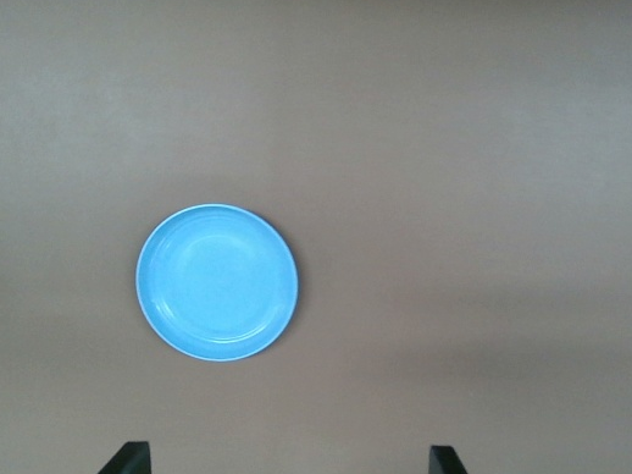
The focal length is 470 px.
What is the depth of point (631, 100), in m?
0.566
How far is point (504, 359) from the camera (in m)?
0.627
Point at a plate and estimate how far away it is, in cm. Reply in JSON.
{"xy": [217, 274], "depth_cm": 59.3}
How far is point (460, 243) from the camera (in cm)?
59.7
